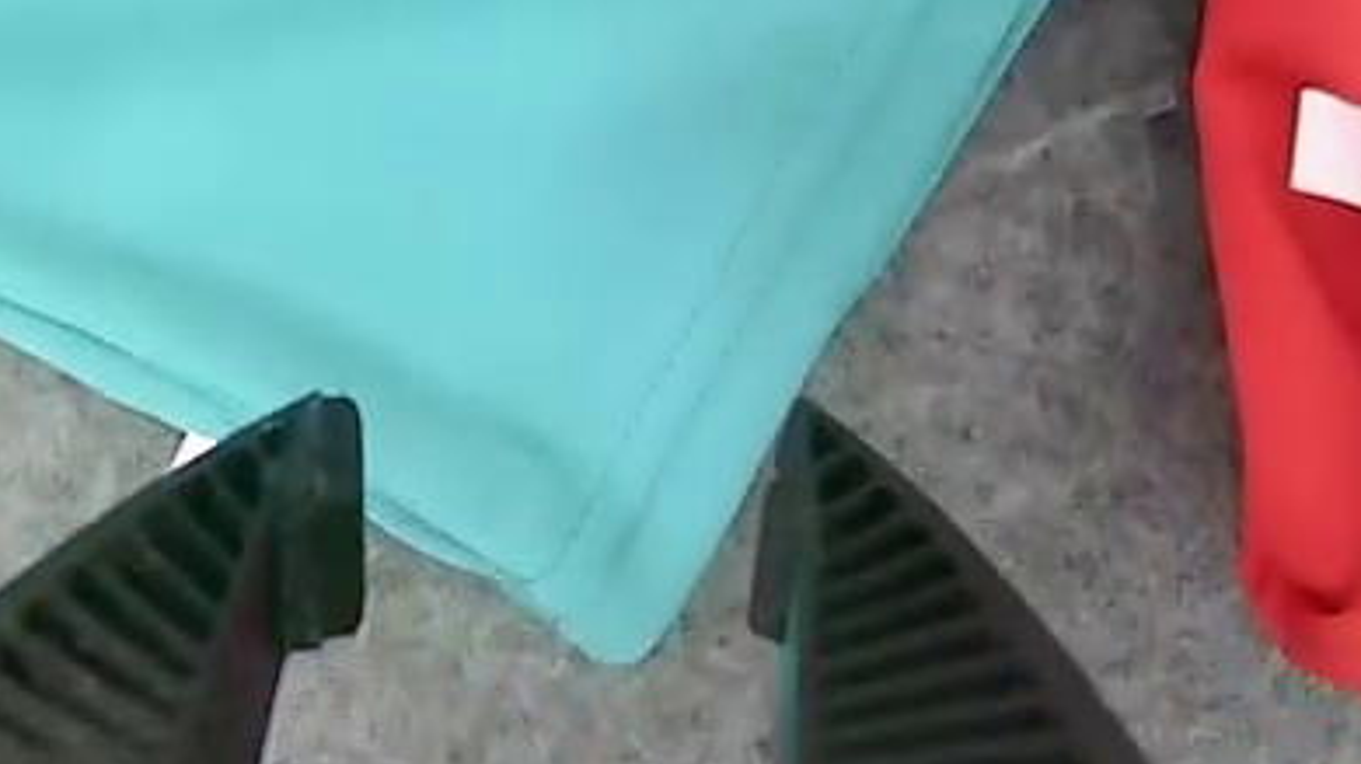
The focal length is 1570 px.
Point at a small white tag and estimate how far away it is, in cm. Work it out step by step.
Pixel: (1341, 144)
Opposite edges: (1336, 199), (1359, 105)
Apparent size = sqrt((1359 - 1336)**2 + (199 - 105)**2) = 97 px
Actual size ~ 1.3 cm
Distance = focal length * actual size / apparent size = 1570 * 1.3 / 97 = 21.0 cm
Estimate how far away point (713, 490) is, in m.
0.231
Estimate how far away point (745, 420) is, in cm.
23.2
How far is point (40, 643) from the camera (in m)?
0.099
